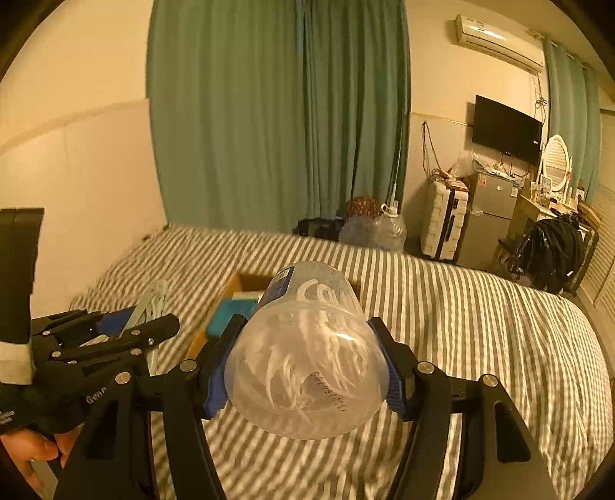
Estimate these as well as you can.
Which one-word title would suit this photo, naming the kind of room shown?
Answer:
Bedroom
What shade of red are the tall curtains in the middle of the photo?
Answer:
They're green, not red.
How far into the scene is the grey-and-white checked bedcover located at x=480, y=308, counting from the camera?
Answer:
About 388 millimetres.
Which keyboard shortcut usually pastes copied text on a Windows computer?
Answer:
Ctrl+V
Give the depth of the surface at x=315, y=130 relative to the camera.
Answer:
About 1933 millimetres.
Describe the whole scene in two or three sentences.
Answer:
A black gripper holds a clear plastic container with whitish contents above a bed with a striped cover. Green curtains hang behind the bed. On the right are a pale suitcase, a small fridge, a wall-mounted screen, an air conditioner and a dressing table with an oval mirror.
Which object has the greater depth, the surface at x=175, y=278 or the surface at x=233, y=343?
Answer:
The surface at x=175, y=278.
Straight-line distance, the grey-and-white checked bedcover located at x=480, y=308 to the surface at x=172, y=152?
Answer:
About 1097 millimetres.
